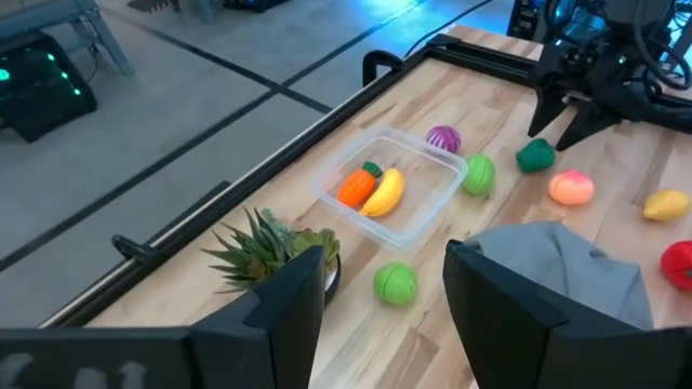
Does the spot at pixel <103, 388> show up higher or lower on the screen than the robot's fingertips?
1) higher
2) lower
2)
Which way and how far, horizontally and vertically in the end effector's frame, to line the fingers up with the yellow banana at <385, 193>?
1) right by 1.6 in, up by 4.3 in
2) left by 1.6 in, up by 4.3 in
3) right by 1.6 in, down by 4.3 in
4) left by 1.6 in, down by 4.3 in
3)
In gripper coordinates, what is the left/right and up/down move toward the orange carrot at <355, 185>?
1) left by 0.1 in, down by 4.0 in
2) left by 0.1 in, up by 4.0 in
1)
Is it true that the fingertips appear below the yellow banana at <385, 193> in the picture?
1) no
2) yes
2)
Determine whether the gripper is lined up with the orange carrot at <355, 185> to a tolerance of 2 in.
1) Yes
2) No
2)
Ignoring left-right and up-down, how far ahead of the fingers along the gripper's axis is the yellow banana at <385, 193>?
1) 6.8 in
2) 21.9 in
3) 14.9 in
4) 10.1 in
3)
